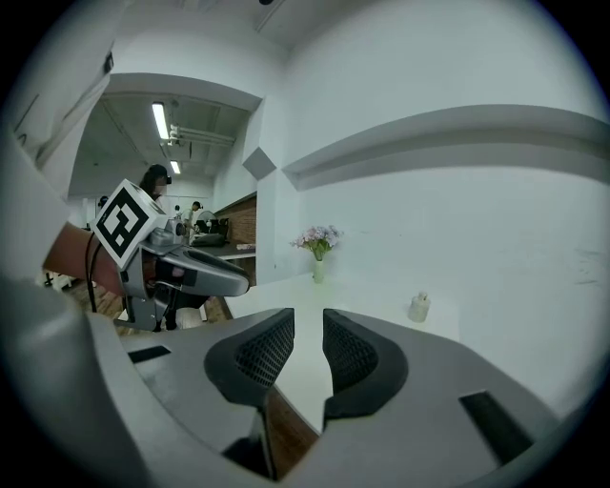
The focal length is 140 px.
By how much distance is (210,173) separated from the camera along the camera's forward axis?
412.6 centimetres

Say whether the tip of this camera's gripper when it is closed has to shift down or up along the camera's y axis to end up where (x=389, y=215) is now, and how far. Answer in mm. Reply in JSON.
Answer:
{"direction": "up", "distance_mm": 168}

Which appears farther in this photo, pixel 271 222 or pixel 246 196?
pixel 246 196

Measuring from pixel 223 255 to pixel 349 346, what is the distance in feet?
5.301

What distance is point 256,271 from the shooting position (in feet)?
4.404

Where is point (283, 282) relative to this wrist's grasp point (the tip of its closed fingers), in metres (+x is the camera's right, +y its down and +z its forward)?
(-0.121, 0.174, 0.659)

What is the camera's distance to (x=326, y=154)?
0.751m

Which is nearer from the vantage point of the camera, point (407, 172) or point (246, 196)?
point (407, 172)

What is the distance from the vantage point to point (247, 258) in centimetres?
235.5

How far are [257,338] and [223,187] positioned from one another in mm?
3944

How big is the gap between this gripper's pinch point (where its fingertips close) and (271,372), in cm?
4.9

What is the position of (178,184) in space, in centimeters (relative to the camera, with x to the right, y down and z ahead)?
(-435.4, -192.5, 376.5)

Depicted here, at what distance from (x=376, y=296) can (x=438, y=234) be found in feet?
1.220

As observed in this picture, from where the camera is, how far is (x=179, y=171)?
3.627 meters

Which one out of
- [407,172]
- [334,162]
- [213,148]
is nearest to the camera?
[407,172]

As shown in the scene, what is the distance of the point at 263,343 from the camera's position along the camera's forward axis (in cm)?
7.2

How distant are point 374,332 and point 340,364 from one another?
0.032 m

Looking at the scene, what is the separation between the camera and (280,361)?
8.5 cm

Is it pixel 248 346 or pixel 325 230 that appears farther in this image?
pixel 325 230

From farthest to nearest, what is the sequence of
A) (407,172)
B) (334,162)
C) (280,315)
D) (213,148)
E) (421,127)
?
(213,148) > (334,162) > (407,172) > (421,127) > (280,315)

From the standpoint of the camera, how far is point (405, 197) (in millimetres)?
540

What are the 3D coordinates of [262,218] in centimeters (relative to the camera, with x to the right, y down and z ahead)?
(-37.9, -19.1, 119.5)

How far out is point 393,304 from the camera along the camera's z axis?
524 mm

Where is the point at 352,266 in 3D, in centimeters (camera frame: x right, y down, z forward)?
(24.7, 13.9, 76.4)

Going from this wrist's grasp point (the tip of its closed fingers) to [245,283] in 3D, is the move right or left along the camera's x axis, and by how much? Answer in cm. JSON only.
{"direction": "left", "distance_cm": 6.4}

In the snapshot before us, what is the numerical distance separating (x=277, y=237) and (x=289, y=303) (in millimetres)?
572

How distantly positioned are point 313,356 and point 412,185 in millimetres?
713
